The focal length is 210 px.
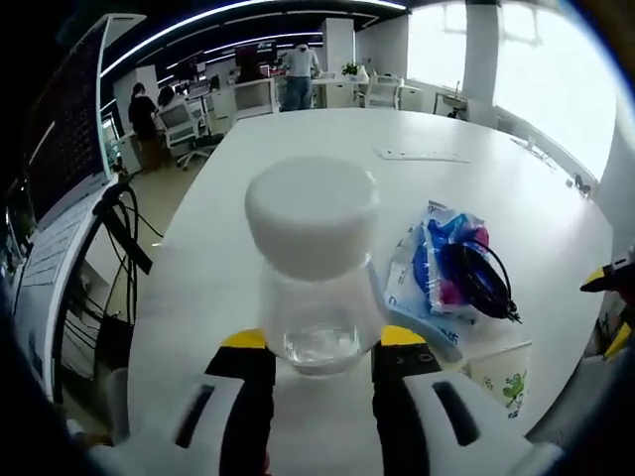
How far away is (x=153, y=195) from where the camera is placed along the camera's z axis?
185.2 cm

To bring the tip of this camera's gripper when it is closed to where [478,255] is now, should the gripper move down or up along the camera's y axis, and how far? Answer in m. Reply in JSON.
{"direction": "up", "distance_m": 0.027}

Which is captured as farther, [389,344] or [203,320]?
[203,320]

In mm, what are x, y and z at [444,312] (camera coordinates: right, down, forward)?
(121, 77, 176)

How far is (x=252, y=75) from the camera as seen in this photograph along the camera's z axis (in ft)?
4.808

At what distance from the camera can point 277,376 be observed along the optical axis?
0.155m

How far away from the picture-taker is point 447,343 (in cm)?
15.3

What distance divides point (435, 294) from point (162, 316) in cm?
31.7

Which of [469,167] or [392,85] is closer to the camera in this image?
[469,167]

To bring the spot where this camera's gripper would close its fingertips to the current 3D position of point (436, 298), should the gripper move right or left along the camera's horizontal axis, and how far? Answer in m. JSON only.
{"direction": "right", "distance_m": 0.117}

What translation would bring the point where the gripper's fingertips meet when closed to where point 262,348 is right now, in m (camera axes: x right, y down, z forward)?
(-0.027, 0.003, -0.038)

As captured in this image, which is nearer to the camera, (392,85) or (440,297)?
(440,297)

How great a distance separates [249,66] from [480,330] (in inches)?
90.78

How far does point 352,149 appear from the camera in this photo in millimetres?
483

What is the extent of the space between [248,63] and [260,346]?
226.3 cm

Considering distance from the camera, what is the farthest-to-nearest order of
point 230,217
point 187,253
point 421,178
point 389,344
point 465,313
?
point 421,178 > point 230,217 > point 187,253 > point 465,313 > point 389,344

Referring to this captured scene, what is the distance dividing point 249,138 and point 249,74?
1559mm

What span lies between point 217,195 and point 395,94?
3.030 metres

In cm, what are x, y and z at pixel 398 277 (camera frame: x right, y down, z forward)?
(7.8, 4.3, 20.8)

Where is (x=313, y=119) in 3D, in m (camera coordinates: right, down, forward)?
(-0.041, -0.443, 0.706)

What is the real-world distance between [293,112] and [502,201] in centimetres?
86.3

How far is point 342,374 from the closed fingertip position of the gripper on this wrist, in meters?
0.081

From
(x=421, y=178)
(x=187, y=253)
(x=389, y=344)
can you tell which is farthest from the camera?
(x=421, y=178)

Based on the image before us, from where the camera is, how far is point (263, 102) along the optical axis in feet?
5.520

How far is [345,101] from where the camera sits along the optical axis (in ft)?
8.589

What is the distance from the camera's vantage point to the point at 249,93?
155.2cm

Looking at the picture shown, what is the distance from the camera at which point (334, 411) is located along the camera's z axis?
13.2cm
